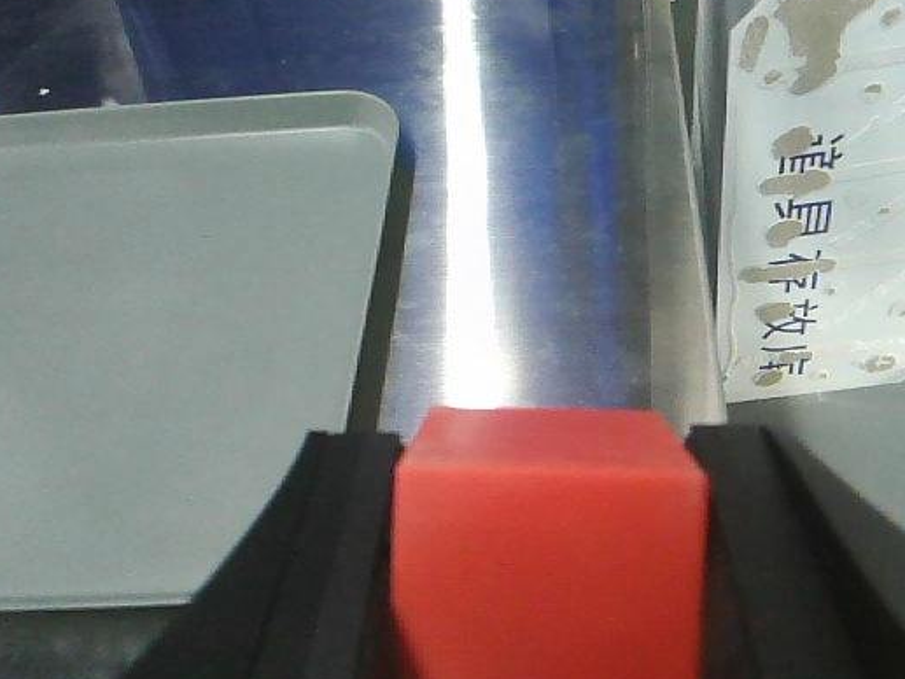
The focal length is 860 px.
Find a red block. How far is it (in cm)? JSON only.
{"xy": [548, 552], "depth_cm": 9.1}
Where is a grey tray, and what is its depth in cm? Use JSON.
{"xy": [179, 251], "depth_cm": 38.2}
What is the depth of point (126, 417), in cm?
33.0
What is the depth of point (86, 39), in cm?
51.5
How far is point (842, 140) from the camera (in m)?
0.862
